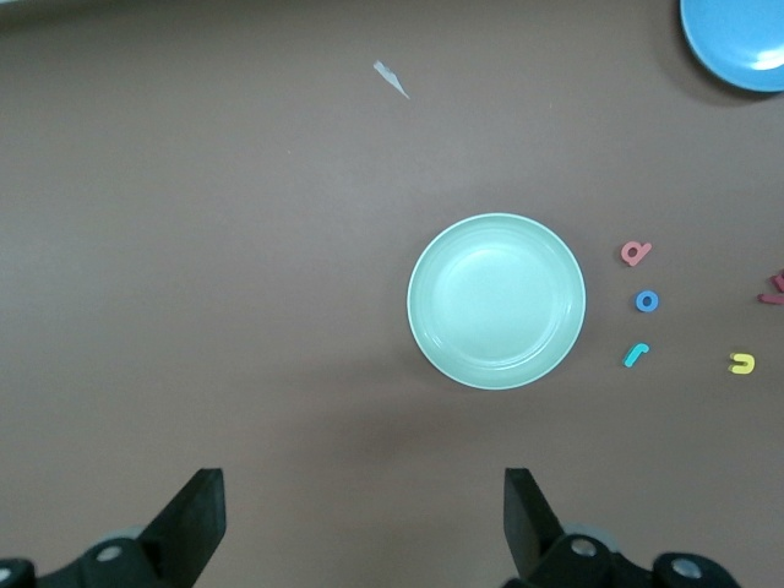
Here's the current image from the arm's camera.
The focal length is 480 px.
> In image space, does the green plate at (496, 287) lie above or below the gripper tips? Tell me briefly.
The green plate at (496, 287) appears above the gripper tips in the image.
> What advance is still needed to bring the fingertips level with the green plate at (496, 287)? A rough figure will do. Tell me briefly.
That'd be 386 millimeters.
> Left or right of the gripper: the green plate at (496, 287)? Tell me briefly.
My answer: right.
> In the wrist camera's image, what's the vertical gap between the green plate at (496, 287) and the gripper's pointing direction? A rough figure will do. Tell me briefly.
Shift 43 millimeters up to line up.
